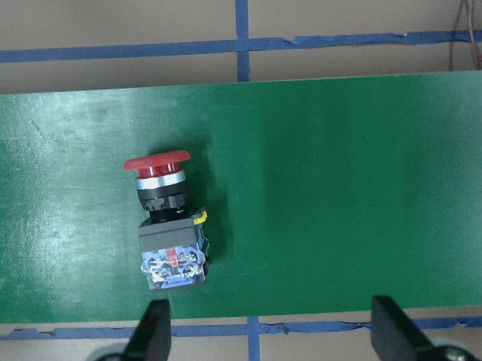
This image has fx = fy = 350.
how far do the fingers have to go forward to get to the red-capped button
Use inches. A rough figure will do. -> About 2 in
